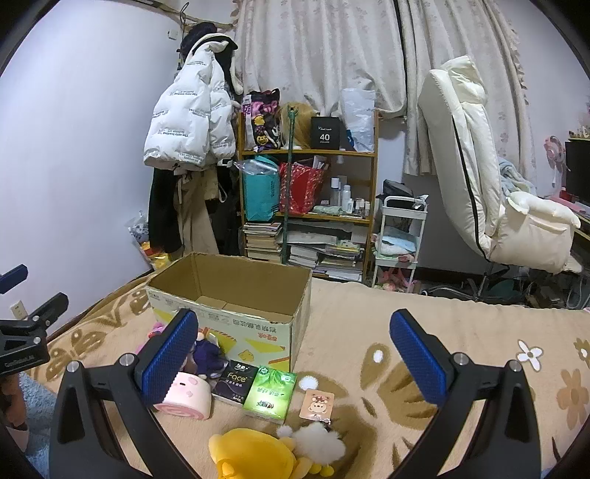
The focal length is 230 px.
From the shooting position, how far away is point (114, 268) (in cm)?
100.7

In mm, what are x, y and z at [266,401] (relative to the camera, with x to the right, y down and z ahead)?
(-35, 193, 231)

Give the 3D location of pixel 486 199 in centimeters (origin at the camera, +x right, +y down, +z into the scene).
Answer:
(62.8, -14.7, 53.7)

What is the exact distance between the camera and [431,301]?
46.5 centimetres

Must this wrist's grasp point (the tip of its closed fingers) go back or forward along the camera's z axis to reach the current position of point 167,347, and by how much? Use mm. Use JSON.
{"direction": "back", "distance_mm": 57}

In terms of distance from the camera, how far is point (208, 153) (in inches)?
38.59

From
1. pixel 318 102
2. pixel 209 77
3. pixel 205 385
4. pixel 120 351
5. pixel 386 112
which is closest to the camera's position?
pixel 205 385

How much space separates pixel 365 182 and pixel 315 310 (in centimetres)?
98.2

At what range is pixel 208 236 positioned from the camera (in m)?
1.21

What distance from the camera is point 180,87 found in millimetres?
753

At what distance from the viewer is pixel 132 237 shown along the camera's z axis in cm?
110.6

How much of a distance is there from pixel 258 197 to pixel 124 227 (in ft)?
2.67

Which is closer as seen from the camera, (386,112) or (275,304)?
(275,304)

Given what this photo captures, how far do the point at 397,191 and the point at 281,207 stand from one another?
57.4 cm

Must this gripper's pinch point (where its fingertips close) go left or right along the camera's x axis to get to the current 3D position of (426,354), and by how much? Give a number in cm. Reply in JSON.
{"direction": "right", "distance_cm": 4.8}

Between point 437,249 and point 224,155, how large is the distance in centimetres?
136.0

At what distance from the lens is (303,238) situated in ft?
3.95

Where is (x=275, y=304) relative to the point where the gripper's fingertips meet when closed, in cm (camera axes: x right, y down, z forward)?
(-3.7, 7.8, 29.2)

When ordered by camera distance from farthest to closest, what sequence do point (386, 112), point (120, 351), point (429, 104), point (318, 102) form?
point (318, 102)
point (386, 112)
point (429, 104)
point (120, 351)

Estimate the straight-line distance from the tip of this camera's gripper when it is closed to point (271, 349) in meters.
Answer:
0.18

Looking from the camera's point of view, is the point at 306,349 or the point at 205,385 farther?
the point at 306,349

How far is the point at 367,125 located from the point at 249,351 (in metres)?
1.04

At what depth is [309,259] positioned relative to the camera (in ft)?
4.05

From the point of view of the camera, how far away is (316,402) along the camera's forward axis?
255 millimetres

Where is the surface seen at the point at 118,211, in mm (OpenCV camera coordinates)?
(-985, -186, 991)

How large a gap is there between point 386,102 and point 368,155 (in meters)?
0.38

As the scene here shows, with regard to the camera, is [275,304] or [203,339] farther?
[275,304]
